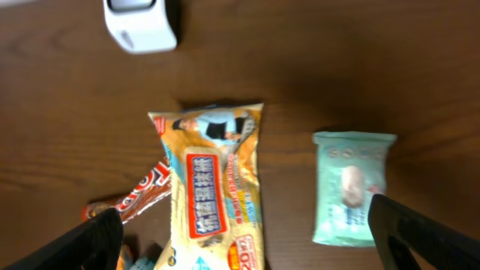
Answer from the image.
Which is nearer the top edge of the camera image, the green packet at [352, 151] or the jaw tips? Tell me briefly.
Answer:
The green packet at [352, 151] is closer to the top edge than the jaw tips.
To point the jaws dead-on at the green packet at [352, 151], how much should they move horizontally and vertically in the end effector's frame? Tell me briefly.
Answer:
It's 12.6 cm right and 5.8 cm down.
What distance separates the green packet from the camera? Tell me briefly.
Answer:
About 26.9 cm.
